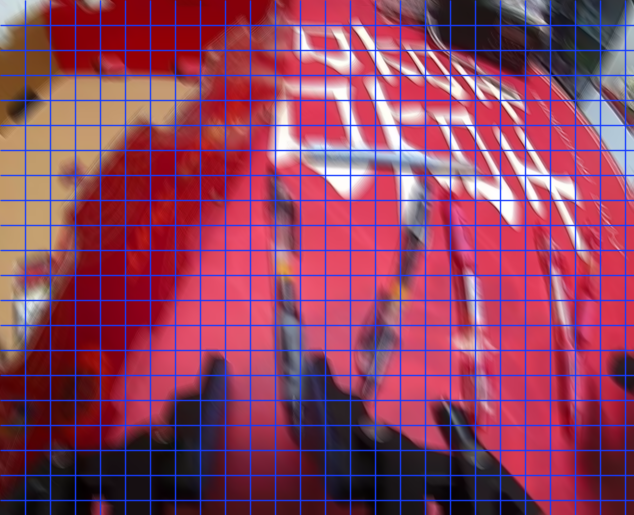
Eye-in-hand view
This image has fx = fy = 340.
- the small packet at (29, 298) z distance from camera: 0.119m
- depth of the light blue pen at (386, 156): 0.209m
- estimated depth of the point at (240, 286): 0.156m
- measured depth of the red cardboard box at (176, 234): 0.130m
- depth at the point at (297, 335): 0.139m
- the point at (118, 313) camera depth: 0.099m
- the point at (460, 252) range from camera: 0.177m
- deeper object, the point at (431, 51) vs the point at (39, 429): the point at (431, 51)
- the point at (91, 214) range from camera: 0.072m
